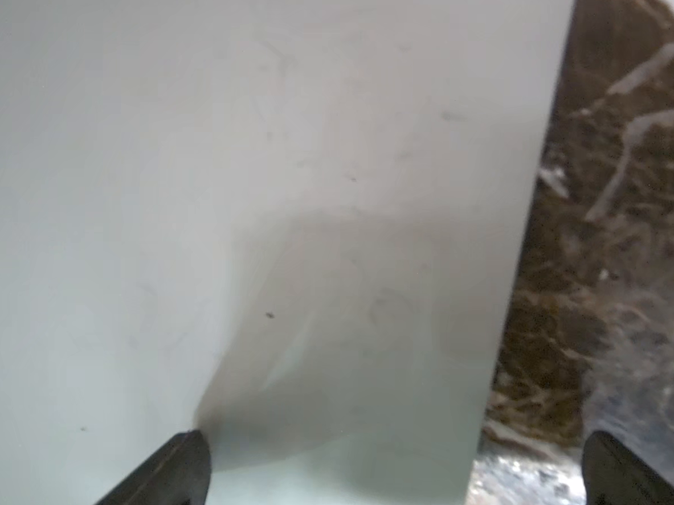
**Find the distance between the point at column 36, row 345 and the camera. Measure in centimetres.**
11.1 cm.

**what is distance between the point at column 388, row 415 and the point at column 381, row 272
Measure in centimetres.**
3.3 cm.

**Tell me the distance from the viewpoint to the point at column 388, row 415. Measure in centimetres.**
9.3 cm.

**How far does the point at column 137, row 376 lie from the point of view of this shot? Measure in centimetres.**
10.6 cm.

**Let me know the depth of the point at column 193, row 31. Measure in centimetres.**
8.8 cm.

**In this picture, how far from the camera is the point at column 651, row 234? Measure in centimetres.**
8.3 cm.

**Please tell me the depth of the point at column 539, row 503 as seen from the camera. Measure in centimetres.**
10.0 cm.

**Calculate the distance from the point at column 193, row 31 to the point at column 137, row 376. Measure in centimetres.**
7.9 cm.

